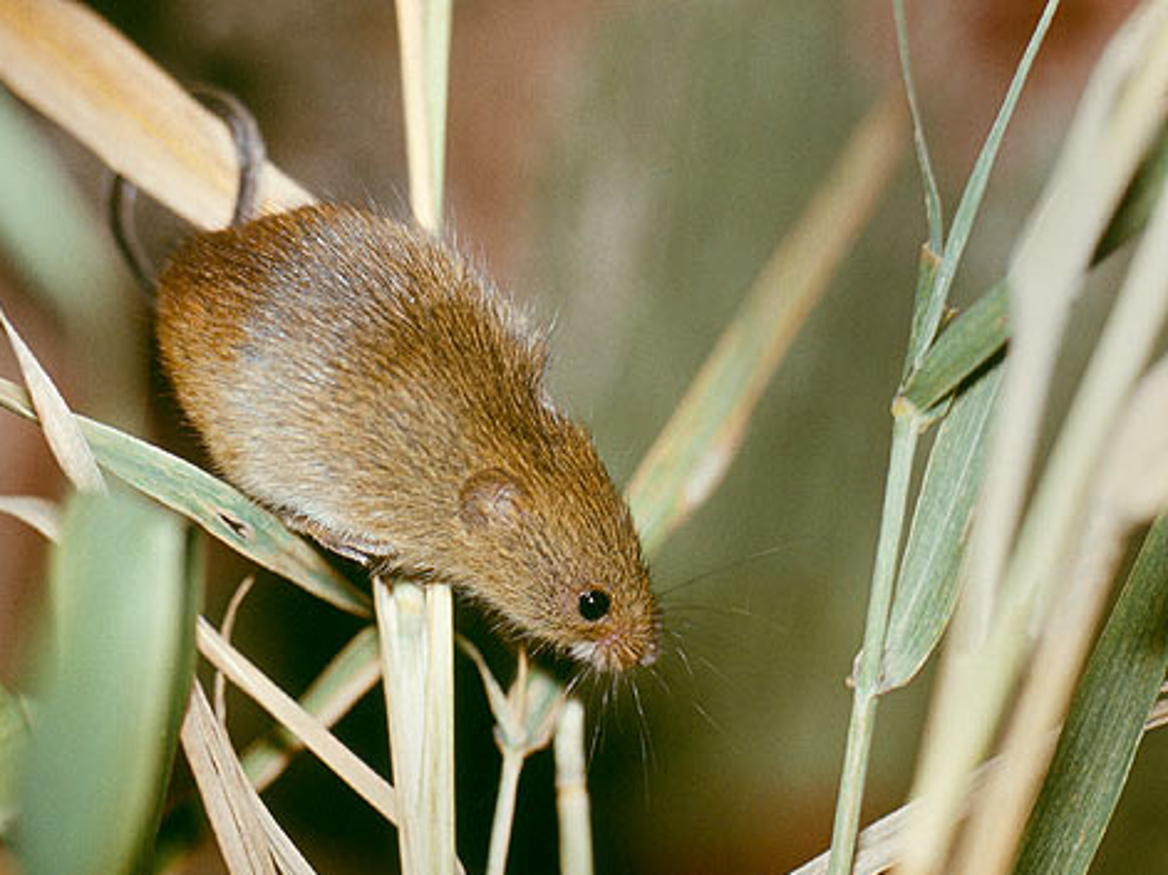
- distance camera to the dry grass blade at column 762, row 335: 17.5 cm
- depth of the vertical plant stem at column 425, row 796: 17.0 cm
